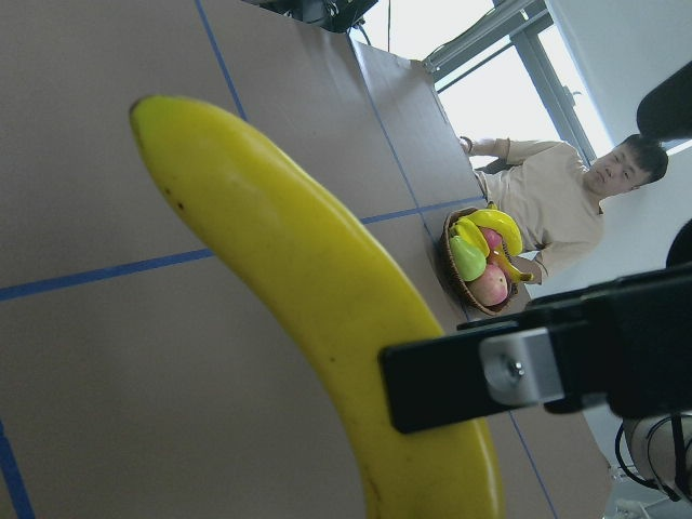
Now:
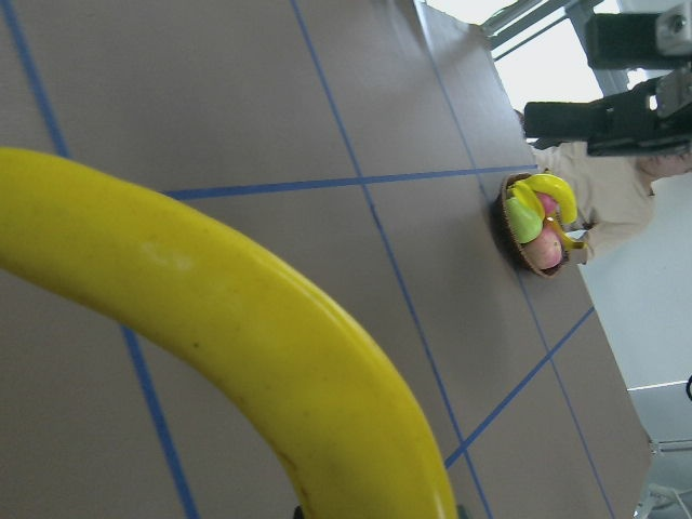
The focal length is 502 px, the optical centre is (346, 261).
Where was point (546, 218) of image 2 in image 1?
[492, 253]
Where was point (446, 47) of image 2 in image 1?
[386, 86]
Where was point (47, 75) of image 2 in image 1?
out of view
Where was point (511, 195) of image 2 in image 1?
[455, 233]
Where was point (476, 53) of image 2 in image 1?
[418, 89]
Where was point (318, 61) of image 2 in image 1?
[245, 113]
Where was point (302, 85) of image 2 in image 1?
hidden
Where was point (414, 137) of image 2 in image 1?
[352, 183]
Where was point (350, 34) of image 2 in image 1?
[282, 82]
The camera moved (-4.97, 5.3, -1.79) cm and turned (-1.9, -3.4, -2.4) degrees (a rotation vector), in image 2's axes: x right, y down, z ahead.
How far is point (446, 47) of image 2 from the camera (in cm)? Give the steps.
In image 1: (386, 86)
Lens distortion: small
Corrected for the turn = (386, 86) rotated by (1.9, 3.4, 2.4) degrees = (425, 68)
Disparity in x = 425 − 446 = -21 px
Pixels from centre = 425 − 346 = 79 px
Depth = (focal length × move right − pixels from centre × move ahead) ÷ disparity = (502 × (-4.97) − 79 × (-1.79)) ÷ (-21) = (-2494.94 − (-141.41)) ÷ (-21) = -2353.53 ÷ (-21) = 112.1 cm
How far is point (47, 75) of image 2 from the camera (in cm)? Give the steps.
In image 1: out of view, so can't triangulate
Estimated depth ≈ 42.3 cm
